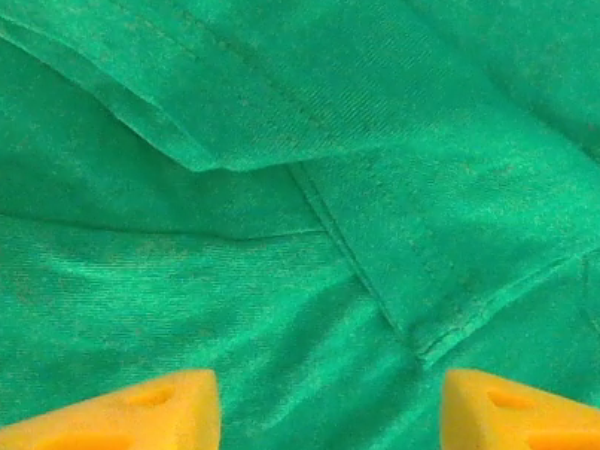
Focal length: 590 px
### Is the spot at column 30, row 312 or the spot at column 496, row 231 the nearer one? Answer in JSON.
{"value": "spot at column 30, row 312"}

### Compute the depth of the spot at column 36, row 52 in camera coordinates. Measure in cm. Answer in JSON.
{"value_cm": 12.3}

### How long would a straight line from the spot at column 496, row 231 to the spot at column 328, row 60 be, in cm? Answer in JSON.
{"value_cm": 6.7}

### distance from camera to the spot at column 328, row 60, in cm? Answer in JSON.
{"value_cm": 14.1}

### Can you estimate how far the spot at column 36, row 52 is from the spot at column 30, row 312, in cm? Answer in JSON.
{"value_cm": 5.6}

### Q: distance between the spot at column 273, row 178 and the spot at column 157, row 221, in cm? Answer in JSON.
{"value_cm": 2.9}

### Please report the distance between the lens and the spot at column 2, row 333. Measure in cm. Answer in JSON.
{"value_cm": 12.9}

